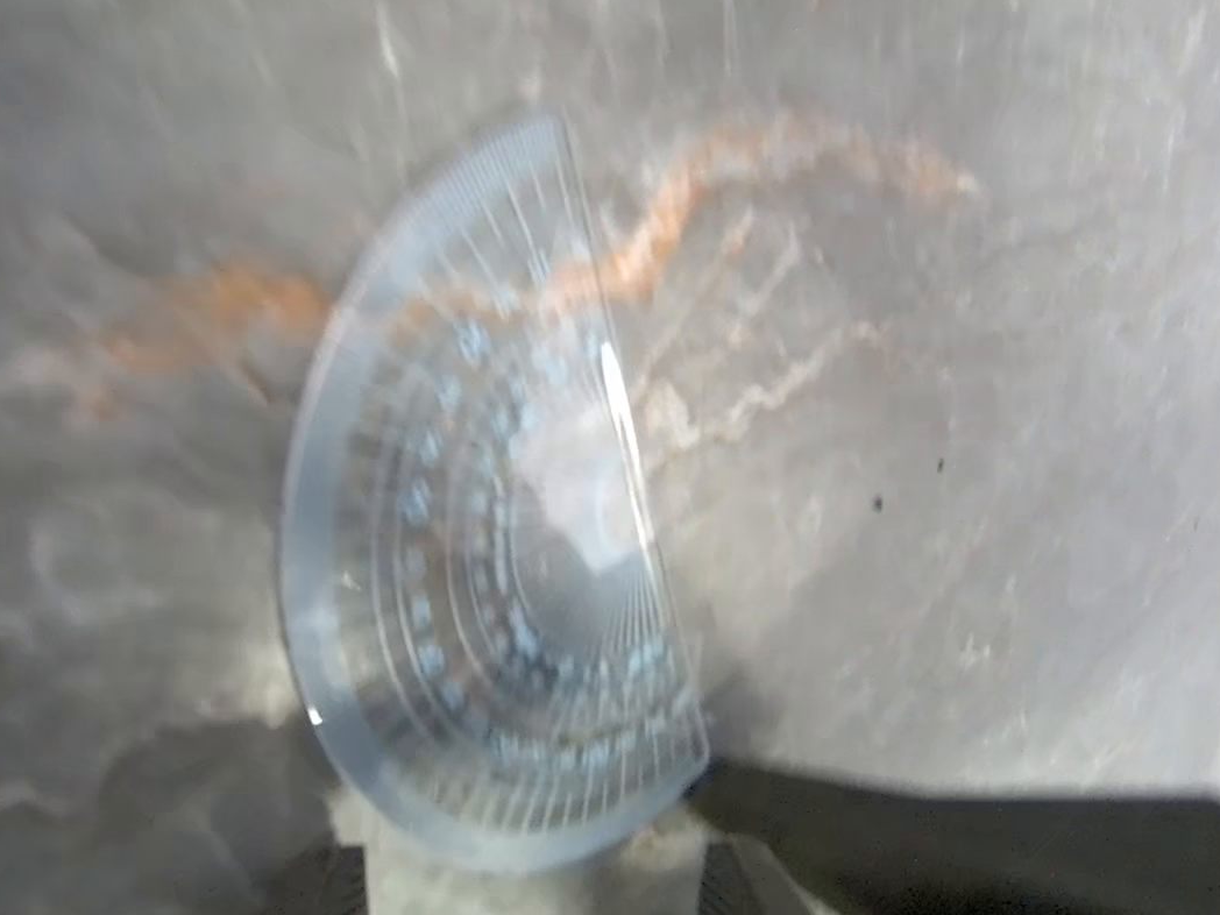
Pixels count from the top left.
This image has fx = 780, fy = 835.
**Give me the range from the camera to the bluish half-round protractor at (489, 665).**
4.2 in from the camera.

